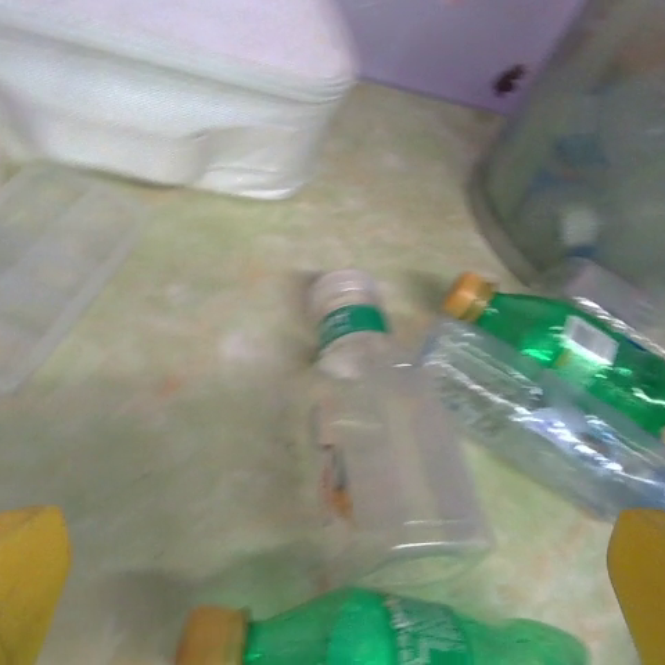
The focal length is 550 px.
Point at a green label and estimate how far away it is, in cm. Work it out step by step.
Position in the image: (348, 319)
Endpoints: (319, 331), (382, 314)
Size in the image = √((382 − 319)² + (331 − 314)²) = 65 px
Actual size ≈ 3.4 cm
Depth = focal length × actual size / size in the image = 550 × 3.4 / 65 = 28.8 cm
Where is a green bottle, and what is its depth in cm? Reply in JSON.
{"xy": [351, 626], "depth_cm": 17.9}
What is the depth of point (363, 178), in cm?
42.8
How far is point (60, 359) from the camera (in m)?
0.25
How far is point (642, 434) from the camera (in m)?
0.29
